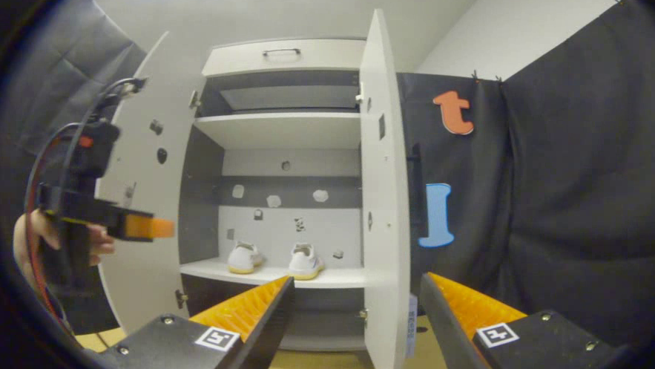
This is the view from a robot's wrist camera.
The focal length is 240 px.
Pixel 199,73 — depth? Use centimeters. ~54.6 centimeters
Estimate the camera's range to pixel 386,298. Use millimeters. ~284 millimeters
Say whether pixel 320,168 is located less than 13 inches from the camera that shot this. Nope
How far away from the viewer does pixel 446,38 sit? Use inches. ~64.5 inches
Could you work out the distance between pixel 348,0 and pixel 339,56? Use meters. ~1.513 meters
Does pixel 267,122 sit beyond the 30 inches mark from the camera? Nope
